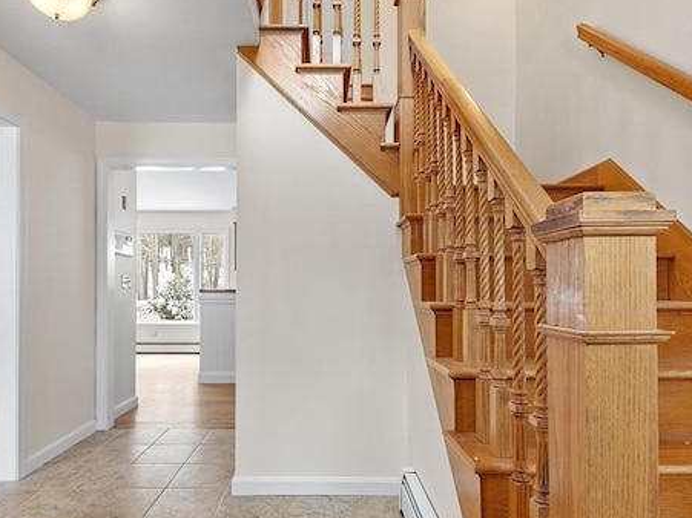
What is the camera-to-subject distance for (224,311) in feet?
17.9

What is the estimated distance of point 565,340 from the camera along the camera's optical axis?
0.76 metres

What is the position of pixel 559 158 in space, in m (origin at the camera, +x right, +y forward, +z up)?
(1.16, 2.79, 0.55)

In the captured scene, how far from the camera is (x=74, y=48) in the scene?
2.49 meters

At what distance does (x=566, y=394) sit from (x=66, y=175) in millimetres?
3268

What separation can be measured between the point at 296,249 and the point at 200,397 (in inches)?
110

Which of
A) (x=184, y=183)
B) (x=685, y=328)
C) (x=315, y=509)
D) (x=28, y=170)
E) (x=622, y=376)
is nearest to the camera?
(x=622, y=376)

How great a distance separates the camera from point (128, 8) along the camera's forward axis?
214 centimetres

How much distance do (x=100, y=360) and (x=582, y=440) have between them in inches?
138

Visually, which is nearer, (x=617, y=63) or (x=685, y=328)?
(x=685, y=328)

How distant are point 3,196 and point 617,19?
3.13 meters

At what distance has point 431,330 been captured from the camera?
175cm

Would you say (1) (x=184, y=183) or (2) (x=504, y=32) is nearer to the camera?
(2) (x=504, y=32)

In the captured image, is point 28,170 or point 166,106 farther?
point 166,106

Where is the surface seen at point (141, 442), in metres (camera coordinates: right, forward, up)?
(-1.34, 3.20, -1.20)

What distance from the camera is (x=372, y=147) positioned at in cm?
245

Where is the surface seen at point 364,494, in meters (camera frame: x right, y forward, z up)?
(0.09, 2.40, -1.14)

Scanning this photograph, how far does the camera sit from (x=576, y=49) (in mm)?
2621

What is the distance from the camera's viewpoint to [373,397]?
96.4 inches

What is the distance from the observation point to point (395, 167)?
8.02ft

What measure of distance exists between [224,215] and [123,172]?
455 cm

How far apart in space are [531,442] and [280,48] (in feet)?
6.84

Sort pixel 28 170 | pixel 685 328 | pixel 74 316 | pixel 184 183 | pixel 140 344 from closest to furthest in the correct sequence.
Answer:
1. pixel 685 328
2. pixel 28 170
3. pixel 74 316
4. pixel 184 183
5. pixel 140 344
